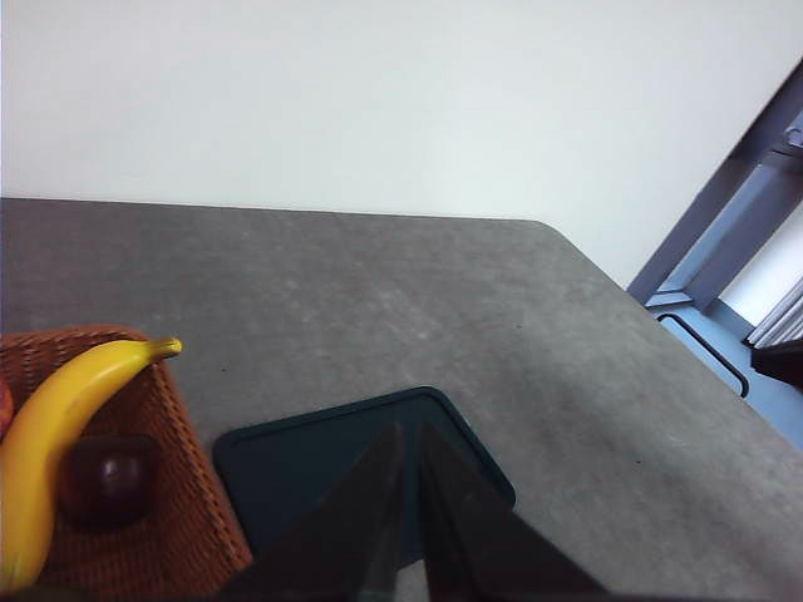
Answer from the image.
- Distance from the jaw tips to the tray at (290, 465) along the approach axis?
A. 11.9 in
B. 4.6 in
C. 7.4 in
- A
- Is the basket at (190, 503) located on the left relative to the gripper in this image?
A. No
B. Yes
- B
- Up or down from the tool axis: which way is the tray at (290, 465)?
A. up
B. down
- B
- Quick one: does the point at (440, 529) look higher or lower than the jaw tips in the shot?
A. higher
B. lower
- B
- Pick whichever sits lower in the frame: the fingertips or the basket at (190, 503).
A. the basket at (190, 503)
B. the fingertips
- A
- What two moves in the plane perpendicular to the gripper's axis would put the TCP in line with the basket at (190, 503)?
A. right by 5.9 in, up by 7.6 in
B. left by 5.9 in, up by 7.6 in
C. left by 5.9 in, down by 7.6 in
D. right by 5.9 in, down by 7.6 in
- C
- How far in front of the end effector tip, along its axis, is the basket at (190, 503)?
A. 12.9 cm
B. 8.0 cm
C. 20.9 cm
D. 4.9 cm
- C
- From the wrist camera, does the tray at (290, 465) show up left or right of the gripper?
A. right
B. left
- B
